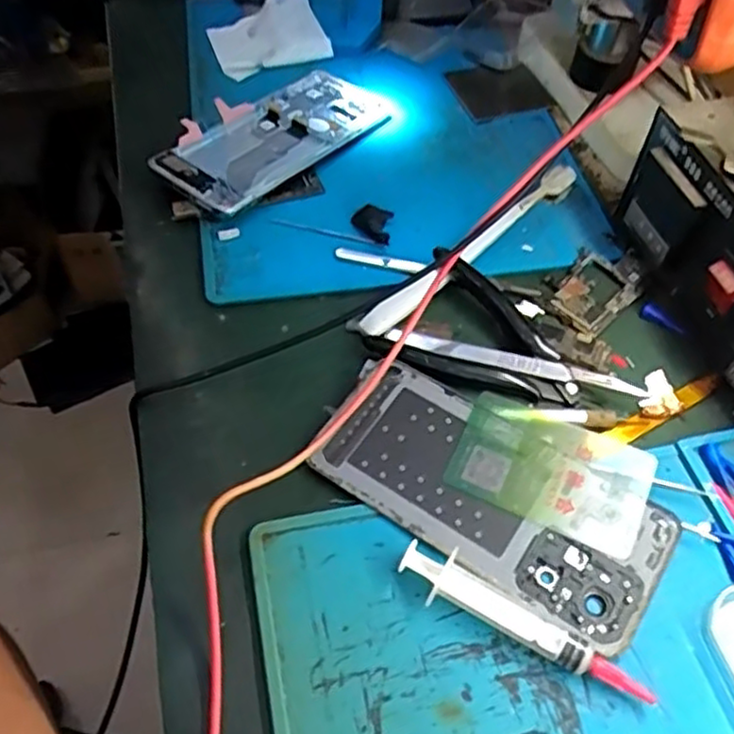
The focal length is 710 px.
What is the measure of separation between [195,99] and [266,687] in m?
0.348

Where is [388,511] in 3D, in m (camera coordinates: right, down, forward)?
(0.009, 0.064, 0.313)

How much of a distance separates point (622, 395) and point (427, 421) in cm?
10.3

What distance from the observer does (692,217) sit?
0.353m

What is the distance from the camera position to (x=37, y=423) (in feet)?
3.961

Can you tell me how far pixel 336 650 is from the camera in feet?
0.909

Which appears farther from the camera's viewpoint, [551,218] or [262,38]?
[262,38]

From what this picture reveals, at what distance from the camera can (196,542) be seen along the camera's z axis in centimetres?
29.3

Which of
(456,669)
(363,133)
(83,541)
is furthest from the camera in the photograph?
(83,541)

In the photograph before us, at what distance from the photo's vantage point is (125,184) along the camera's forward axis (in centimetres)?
42.0

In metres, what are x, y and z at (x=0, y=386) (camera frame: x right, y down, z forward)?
(-0.615, 0.032, 1.187)

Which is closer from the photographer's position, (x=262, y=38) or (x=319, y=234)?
(x=319, y=234)

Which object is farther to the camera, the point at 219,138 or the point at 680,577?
the point at 219,138

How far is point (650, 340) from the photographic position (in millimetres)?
382

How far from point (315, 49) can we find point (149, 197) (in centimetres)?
19.9

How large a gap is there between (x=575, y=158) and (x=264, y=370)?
262 mm

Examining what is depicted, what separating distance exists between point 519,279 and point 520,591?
0.602 feet

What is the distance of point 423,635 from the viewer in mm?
283

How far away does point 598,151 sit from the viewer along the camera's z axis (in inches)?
18.83

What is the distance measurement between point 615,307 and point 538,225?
73 millimetres

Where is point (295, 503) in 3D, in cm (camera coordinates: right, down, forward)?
(-3.2, 6.1, 31.6)

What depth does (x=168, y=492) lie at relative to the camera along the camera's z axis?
1.055ft

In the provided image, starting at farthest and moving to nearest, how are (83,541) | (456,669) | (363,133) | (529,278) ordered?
(83,541)
(363,133)
(529,278)
(456,669)
